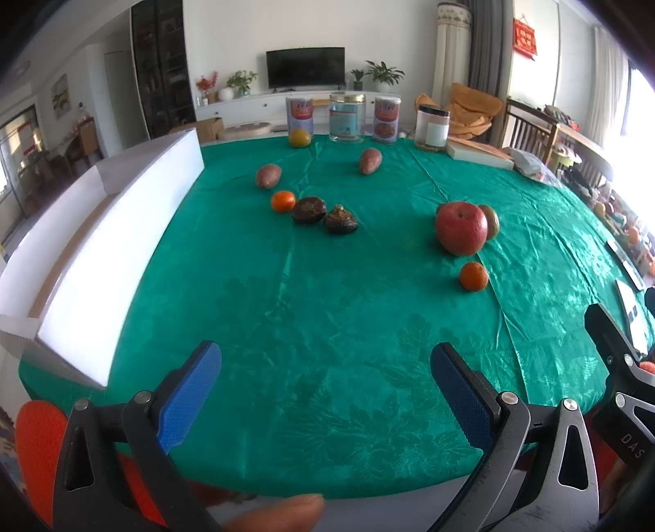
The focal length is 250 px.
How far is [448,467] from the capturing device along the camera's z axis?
0.380 feet

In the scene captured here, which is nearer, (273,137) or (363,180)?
(363,180)

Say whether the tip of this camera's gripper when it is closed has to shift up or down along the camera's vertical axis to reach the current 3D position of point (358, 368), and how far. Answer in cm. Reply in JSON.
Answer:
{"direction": "down", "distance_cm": 3.7}

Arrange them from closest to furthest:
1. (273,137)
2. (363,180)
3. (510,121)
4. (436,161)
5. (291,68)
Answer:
(363,180)
(436,161)
(273,137)
(510,121)
(291,68)

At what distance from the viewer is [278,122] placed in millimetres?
2263

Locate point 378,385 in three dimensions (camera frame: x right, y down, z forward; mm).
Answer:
(38, 82, 165)

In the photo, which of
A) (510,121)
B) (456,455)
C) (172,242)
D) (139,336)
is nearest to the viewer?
(456,455)

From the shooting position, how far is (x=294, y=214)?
0.29 meters

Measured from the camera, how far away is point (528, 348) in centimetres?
17.0

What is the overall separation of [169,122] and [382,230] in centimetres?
322.7

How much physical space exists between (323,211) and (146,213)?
0.723 ft

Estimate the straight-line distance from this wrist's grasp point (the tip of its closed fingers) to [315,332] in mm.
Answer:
68

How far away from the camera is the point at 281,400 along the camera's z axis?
6.23 inches

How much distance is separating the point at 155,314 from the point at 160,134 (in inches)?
129.84

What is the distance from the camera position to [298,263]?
251 mm

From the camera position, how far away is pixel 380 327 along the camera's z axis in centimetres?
19.8

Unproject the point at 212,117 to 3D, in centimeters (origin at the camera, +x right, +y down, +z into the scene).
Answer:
(-121.0, -164.4, 214.4)

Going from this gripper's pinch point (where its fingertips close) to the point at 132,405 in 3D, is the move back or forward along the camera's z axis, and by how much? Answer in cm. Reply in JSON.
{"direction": "back", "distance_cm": 7.6}

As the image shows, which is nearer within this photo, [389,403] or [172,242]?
[389,403]

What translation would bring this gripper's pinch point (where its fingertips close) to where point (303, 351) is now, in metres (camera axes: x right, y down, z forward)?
(-0.017, 0.027, 0.055)

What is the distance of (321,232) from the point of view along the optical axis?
28.4cm

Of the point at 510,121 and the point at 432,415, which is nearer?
the point at 432,415

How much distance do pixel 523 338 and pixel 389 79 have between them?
9.304 feet

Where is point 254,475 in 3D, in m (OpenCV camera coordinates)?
(-0.046, 0.133, 0.119)

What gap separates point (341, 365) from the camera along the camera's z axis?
17.7 cm

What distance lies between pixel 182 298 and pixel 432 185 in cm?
39.4

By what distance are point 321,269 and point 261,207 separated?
0.468ft
